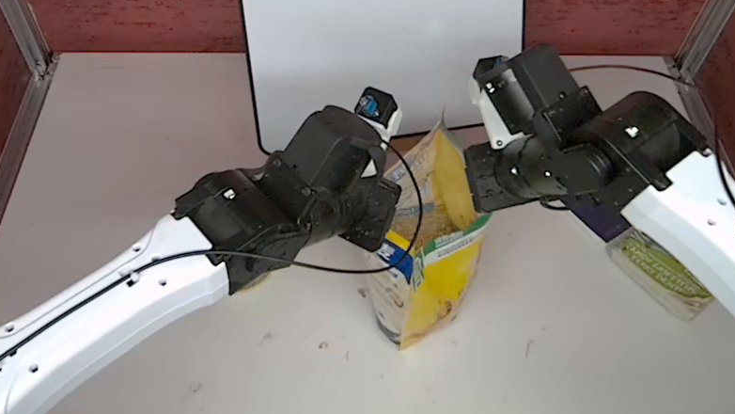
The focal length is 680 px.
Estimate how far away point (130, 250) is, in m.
0.484
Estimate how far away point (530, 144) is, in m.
0.593
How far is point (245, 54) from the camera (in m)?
0.967
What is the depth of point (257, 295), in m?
0.931
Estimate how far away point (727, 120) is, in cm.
116.5
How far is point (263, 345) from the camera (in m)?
0.900
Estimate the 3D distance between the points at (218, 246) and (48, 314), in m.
0.119
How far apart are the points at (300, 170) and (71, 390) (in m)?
0.222
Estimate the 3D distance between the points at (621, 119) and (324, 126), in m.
0.221
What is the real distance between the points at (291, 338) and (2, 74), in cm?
67.5
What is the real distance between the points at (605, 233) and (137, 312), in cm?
74.9
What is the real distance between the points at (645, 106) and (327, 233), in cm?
27.6
